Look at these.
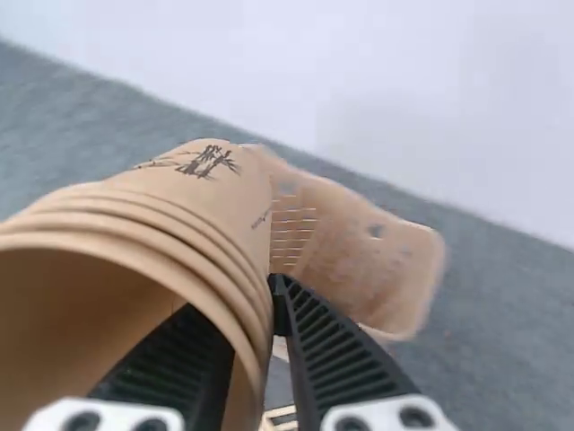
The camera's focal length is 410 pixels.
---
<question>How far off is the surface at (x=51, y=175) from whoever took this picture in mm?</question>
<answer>Estimated at 414 millimetres.</answer>
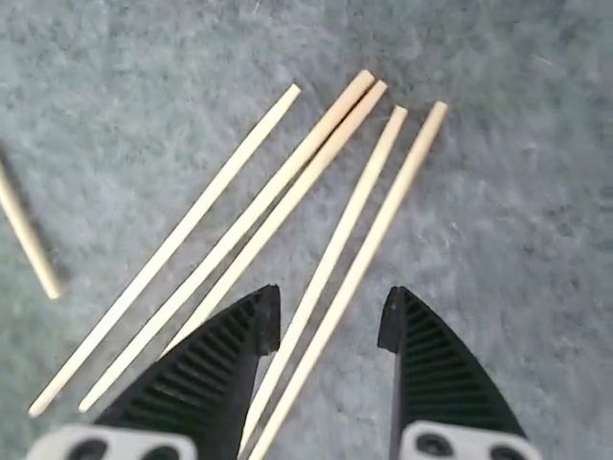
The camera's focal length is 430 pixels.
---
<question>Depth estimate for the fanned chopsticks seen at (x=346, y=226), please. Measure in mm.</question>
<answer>177 millimetres or so.</answer>
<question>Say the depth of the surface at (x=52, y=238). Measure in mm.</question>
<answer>I'd estimate 196 millimetres.</answer>
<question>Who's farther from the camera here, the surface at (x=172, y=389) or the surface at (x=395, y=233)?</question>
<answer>the surface at (x=395, y=233)</answer>
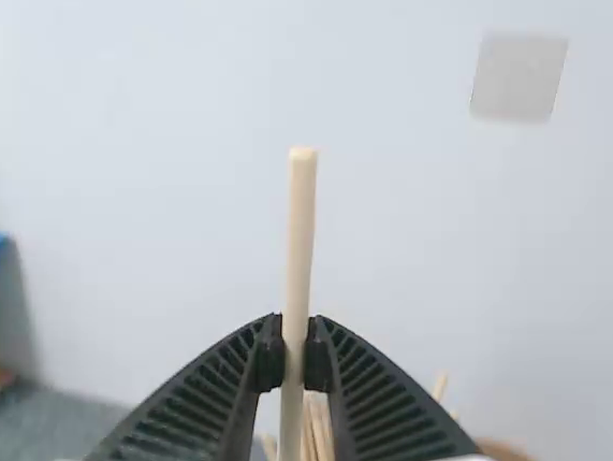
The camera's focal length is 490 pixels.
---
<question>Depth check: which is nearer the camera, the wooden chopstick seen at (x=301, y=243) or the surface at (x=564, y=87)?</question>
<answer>The wooden chopstick seen at (x=301, y=243) is nearer.</answer>
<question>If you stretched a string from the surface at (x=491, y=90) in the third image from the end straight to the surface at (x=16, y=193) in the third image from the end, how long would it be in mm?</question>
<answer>approx 437 millimetres</answer>
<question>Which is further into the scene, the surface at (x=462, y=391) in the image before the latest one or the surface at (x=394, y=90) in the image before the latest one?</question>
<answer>Looks like the surface at (x=394, y=90) in the image before the latest one.</answer>
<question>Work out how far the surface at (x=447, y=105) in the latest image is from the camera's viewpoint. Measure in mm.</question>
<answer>341 millimetres or so.</answer>
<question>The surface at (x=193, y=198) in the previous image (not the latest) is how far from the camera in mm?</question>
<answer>Its depth is about 182 millimetres.</answer>
